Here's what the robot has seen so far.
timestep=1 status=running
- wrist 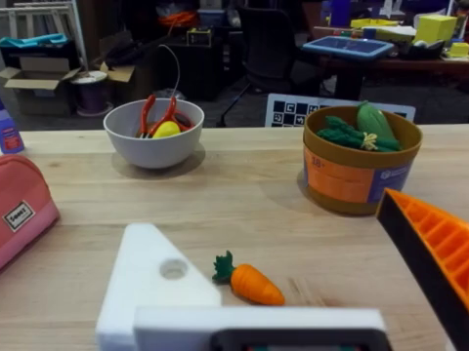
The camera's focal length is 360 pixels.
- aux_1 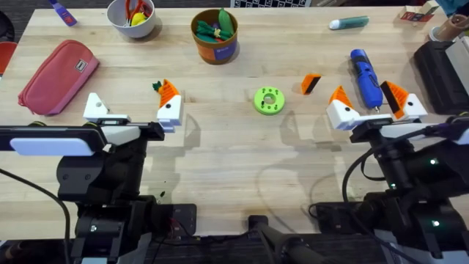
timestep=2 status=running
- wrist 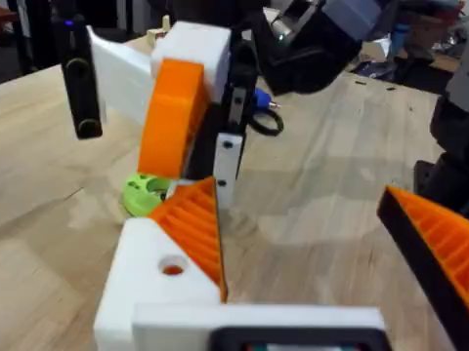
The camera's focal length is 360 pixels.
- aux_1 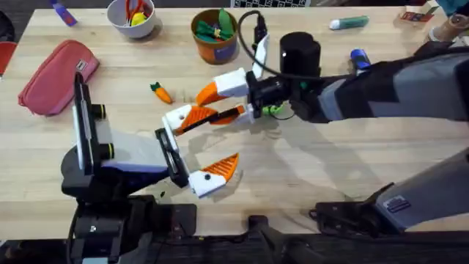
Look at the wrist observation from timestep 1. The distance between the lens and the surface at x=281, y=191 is 0.50 metres.
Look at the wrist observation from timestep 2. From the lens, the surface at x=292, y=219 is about 0.43 metres away.
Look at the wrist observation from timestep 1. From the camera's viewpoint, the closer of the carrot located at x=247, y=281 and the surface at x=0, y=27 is the carrot located at x=247, y=281.
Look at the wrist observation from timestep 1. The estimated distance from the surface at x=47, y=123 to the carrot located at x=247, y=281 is 3.04 metres.
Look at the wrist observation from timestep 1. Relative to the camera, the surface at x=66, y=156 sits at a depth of 0.58 metres.
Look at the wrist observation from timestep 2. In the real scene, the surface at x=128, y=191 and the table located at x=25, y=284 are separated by 0.14 metres, point to point.
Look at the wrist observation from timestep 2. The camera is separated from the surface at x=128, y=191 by 0.40 metres.
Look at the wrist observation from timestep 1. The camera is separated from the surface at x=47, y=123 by 2.88 metres.
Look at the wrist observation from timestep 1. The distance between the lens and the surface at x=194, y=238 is 0.42 metres.
